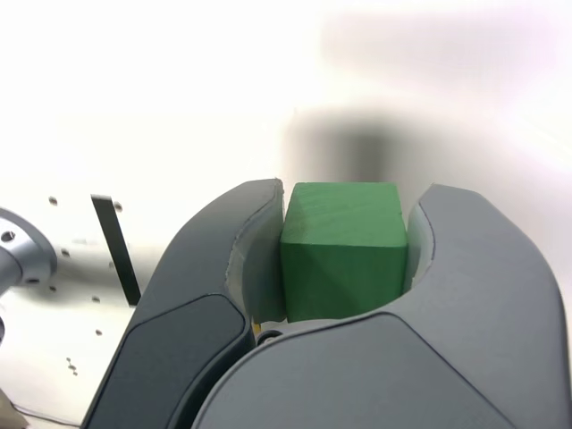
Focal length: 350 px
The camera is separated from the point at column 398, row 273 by one hundred one millimetres.
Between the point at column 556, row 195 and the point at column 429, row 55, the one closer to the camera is the point at column 429, row 55.
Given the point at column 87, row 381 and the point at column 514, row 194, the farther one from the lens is the point at column 87, row 381.
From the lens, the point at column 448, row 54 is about two hundred ten millimetres away.
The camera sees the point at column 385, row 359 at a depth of fifty-five millimetres.
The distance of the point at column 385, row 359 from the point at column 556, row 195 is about two hundred seventy-five millimetres.
